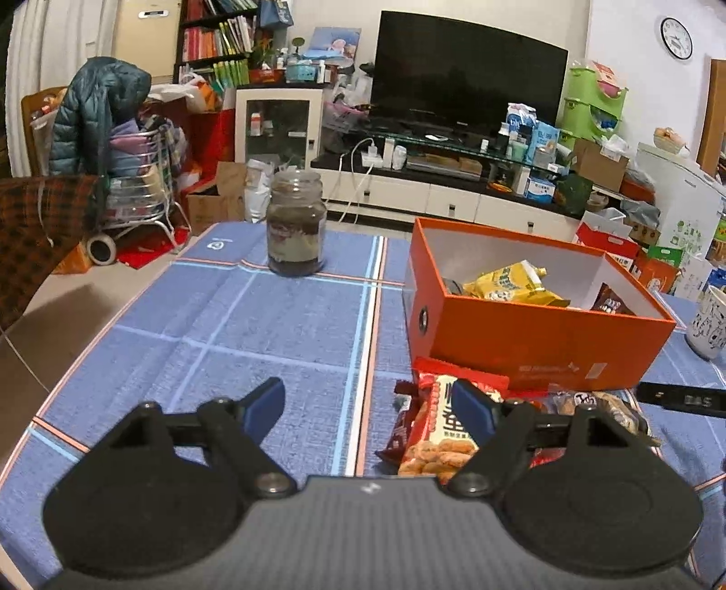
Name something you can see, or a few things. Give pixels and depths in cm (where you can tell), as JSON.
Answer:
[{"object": "yellow packet", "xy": [512, 284], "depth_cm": 30.3}, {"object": "red snack packet", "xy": [430, 430], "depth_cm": 20.7}, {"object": "glass jar", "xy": [298, 223]}, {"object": "orange box", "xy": [536, 331], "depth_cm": 25.6}]

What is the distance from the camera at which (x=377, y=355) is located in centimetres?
33.5

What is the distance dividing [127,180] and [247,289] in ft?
3.56

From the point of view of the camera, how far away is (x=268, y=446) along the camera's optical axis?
9.21 inches

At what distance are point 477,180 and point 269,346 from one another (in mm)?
1486

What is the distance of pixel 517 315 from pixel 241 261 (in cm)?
37.3

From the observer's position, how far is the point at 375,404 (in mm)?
284

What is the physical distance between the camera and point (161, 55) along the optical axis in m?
1.39

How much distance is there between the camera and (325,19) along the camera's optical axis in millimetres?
1576

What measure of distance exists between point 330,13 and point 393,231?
1535mm

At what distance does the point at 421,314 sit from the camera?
0.985ft

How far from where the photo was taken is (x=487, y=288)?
31.9 cm

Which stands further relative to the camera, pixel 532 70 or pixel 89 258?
pixel 532 70

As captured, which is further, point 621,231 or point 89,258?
point 621,231

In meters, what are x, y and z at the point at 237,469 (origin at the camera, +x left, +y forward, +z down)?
(0.030, 0.063, 0.037)

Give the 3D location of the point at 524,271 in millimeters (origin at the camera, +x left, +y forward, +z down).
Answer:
(-149, 313, -30)

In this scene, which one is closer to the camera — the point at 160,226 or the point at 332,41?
the point at 160,226

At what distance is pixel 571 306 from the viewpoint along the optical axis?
448 mm
